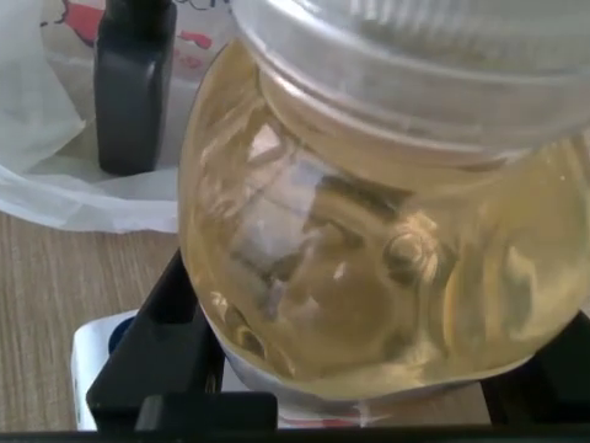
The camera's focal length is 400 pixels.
Q1. From the camera's viewpoint, is the spot at pixel x=46, y=379 closer in than the spot at pixel x=71, y=208? Format: JSON
A1. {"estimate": true}

Q2. Give the depth of the spot at pixel x=92, y=223 relative to the camera. Answer in millimeters. Format: JSON
A2. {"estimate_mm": 222}

Q3. Looking at this photo, is the pump bottle @ x=132, y=85 farther from the camera than the spot at pixel x=198, y=49? Format: JSON
A3. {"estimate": false}

Q4. For this image, determine the depth of the spot at pixel x=43, y=307. Answer in millimeters. Format: JSON
A4. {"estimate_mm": 192}

Q5. Tell me the distance from the viewpoint to the spot at pixel x=94, y=245. Answer in millimeters. Format: JSON
A5. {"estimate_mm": 219}

Q6. Would you say the spot at pixel x=62, y=252 sits under 500 millimeters away from the camera? Format: JSON
A6. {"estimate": true}

